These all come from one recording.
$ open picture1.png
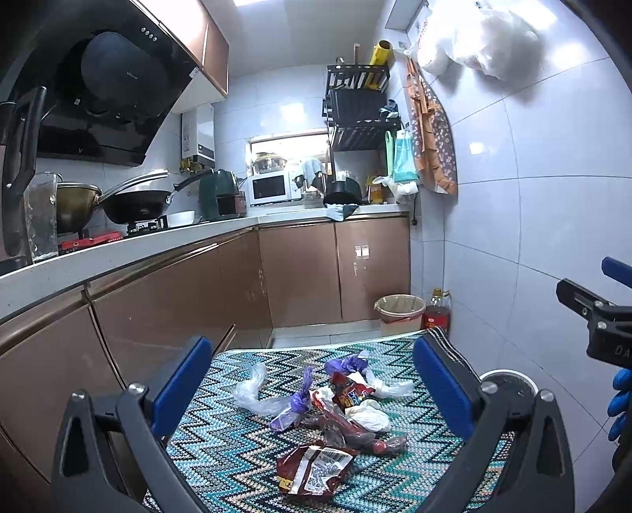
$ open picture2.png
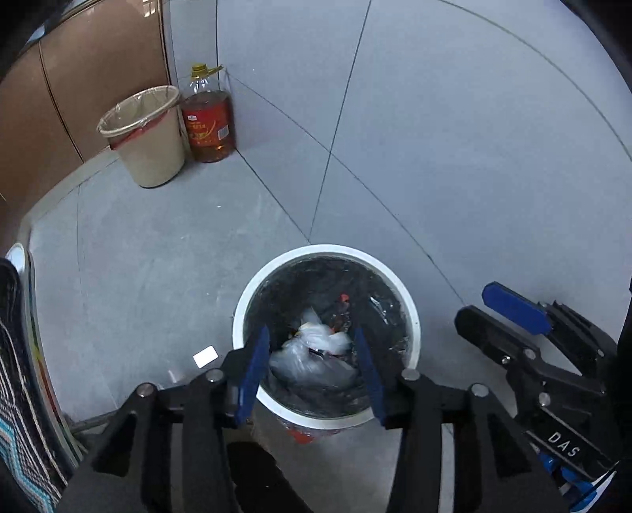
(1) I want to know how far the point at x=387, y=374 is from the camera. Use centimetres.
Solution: 8.0 centimetres
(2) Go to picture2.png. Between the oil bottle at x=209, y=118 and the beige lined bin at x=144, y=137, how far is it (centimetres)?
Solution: 20.8 centimetres
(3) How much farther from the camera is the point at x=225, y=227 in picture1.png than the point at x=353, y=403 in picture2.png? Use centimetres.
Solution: 58.5 centimetres
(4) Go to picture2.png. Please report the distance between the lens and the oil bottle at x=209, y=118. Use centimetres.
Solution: 58.7 centimetres
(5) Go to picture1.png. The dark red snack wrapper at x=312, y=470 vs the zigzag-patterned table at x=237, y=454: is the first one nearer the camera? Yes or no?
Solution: Yes
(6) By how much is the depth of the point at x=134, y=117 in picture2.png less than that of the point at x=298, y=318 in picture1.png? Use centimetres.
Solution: 99.7 centimetres
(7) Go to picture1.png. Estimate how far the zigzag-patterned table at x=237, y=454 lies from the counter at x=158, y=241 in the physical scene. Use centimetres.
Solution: 44.8 centimetres
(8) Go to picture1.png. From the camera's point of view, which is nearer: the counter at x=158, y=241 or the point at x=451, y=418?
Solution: The point at x=451, y=418
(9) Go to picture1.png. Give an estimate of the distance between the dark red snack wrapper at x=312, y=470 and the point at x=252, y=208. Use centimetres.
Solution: 188.0 centimetres
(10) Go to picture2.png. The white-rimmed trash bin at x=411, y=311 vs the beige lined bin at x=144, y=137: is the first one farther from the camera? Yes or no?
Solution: No
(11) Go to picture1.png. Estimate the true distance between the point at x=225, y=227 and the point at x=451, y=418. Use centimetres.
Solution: 91.2 centimetres
